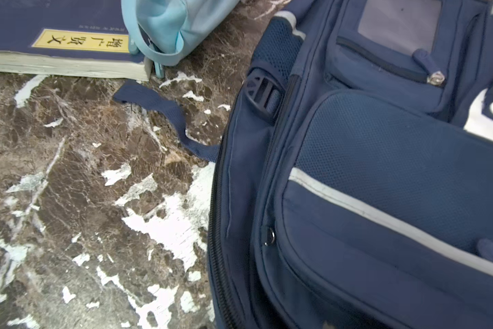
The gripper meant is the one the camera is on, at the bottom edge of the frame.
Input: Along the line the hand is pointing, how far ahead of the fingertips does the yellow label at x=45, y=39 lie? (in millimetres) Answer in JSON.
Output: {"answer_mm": 211}
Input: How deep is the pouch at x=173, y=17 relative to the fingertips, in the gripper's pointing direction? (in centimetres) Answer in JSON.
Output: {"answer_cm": 17.7}
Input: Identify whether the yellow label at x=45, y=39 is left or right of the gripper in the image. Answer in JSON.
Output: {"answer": "left"}
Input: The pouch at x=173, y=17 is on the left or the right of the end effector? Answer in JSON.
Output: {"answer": "left"}
